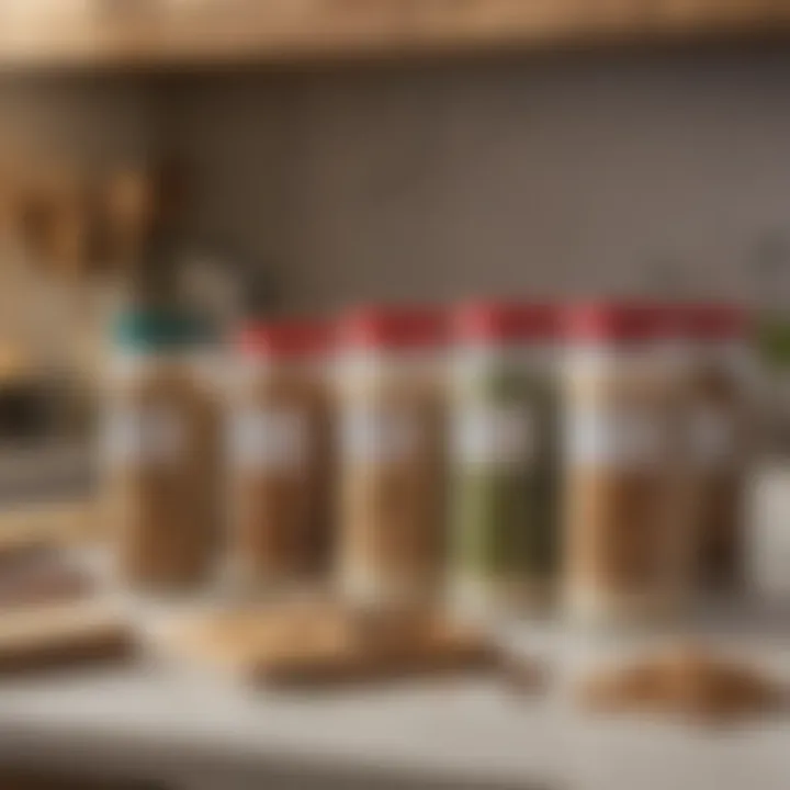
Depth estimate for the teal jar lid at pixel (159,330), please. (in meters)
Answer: ~1.287 meters.
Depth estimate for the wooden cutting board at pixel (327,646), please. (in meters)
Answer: ~1.105 meters.
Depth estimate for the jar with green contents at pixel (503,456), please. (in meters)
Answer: ~1.231 meters.
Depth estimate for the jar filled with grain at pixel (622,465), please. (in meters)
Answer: ~1.210 meters.
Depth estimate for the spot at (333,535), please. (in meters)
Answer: ~1.329 meters.
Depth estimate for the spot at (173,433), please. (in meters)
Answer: ~1.289 meters.
